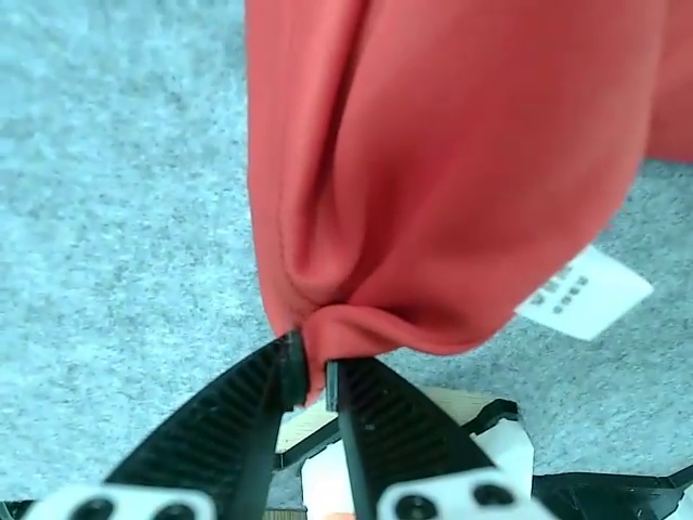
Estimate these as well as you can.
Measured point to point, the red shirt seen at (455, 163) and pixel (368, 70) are 3.1 centimetres apart.
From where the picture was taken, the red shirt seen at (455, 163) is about 12.0 centimetres away.
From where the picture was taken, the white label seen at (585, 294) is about 17.3 centimetres away.
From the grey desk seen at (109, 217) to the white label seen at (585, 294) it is 15.5 centimetres.
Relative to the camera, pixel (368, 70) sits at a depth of 10.8 centimetres.
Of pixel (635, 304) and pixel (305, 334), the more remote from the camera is pixel (635, 304).
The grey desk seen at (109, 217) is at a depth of 13.3 centimetres.
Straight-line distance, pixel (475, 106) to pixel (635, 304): 11.5 centimetres.
